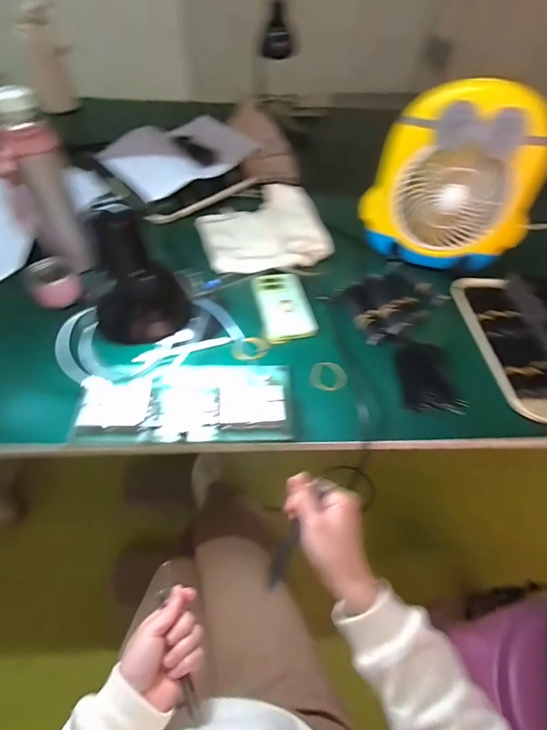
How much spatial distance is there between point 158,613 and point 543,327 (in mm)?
659

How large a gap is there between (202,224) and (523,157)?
56.3 centimetres

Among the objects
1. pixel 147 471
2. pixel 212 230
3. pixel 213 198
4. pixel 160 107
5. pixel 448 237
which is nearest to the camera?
pixel 448 237

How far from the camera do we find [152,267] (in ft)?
1.221

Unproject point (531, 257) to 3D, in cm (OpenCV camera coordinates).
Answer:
(100.5, -41.9, 143.8)

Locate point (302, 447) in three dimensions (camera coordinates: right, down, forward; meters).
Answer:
(0.038, 0.108, 0.482)

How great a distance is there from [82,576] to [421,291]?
974 millimetres

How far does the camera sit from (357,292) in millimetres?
648

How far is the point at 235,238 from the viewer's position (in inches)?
27.95

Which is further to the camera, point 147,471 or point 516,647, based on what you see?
point 147,471

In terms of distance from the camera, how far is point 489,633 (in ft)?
2.040

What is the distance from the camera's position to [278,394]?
1.639 feet

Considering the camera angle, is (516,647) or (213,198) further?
(213,198)

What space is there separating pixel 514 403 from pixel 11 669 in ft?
3.447

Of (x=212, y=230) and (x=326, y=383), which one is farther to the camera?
(x=212, y=230)

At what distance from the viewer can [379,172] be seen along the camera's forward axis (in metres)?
0.648

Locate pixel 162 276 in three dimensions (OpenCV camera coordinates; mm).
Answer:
(-115, -92, 382)

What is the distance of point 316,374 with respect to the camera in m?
0.554

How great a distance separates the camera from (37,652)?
0.773 meters

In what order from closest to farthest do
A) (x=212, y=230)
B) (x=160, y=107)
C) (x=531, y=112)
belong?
1. (x=531, y=112)
2. (x=212, y=230)
3. (x=160, y=107)

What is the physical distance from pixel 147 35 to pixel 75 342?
1.040 metres

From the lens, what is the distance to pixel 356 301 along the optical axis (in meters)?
0.634

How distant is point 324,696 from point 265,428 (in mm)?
376
